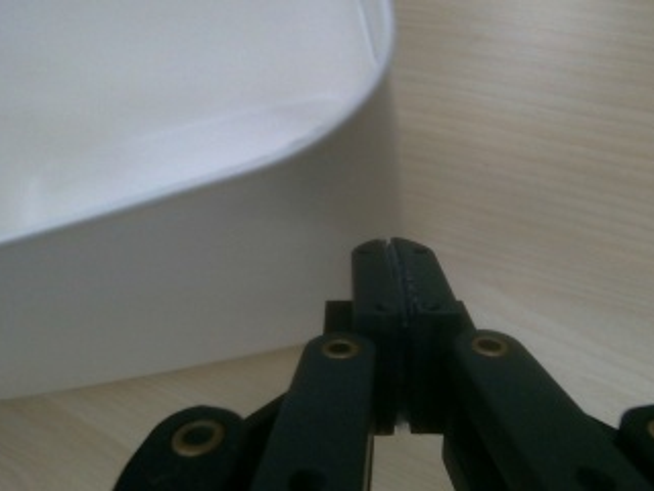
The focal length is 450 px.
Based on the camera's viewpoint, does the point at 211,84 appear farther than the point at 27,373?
Yes

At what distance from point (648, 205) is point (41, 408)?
0.334 metres

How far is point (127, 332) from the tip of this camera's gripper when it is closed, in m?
0.113

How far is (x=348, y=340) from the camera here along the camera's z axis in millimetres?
72

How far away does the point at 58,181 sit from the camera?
0.310m

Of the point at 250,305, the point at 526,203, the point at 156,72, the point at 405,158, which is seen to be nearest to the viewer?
the point at 250,305

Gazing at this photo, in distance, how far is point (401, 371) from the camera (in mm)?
79

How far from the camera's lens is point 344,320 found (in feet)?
0.281

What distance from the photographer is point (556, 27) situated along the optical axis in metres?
0.276

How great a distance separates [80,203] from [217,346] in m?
0.171

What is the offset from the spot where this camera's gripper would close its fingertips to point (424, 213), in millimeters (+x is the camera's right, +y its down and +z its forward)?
(39, -24, 130)

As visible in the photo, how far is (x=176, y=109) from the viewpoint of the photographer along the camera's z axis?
301 mm

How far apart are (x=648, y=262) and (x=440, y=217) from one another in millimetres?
102

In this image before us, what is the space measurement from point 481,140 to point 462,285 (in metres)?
0.090

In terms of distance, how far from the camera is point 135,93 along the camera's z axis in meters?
0.297

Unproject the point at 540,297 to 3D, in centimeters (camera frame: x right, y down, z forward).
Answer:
(10.3, 2.5, 20.9)

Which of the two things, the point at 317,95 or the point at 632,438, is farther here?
the point at 317,95

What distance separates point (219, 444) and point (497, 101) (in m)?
0.262

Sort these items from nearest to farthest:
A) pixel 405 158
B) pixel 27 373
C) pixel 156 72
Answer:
1. pixel 27 373
2. pixel 405 158
3. pixel 156 72

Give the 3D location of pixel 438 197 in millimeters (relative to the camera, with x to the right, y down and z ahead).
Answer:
(62, -27, 244)

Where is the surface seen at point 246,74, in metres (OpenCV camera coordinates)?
(-0.052, -0.111, 0.291)

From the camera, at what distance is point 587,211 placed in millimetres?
222

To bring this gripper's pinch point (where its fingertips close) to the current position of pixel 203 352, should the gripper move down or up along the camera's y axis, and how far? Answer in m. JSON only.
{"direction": "down", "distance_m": 0.041}

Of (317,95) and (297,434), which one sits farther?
(317,95)

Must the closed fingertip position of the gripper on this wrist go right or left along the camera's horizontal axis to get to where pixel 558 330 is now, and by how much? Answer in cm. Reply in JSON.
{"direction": "right", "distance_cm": 9.3}

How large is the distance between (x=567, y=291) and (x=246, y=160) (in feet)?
0.647

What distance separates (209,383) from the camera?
228mm
